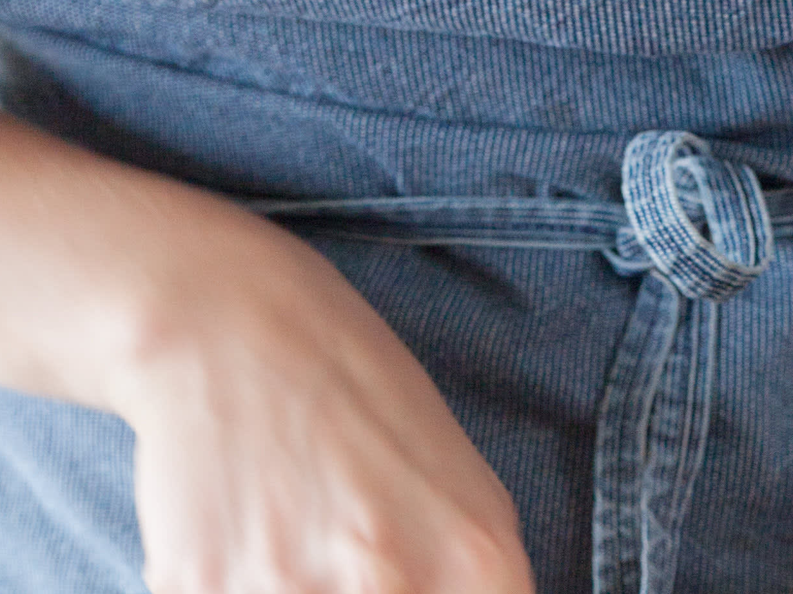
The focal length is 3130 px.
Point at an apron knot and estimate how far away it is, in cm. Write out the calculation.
Position in the image: (692, 216)
Opposite edges: (635, 137), (744, 286)
Apparent size = √((744 − 635)² + (286 − 137)²) = 185 px
Actual size ≈ 4.2 cm
Distance from the camera = focal length × actual size / apparent size = 3130 × 4.2 / 185 = 71.1 cm
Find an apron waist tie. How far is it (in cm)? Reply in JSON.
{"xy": [660, 418], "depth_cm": 74.6}
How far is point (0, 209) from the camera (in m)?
0.67
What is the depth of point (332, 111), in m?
0.73
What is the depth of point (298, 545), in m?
0.64
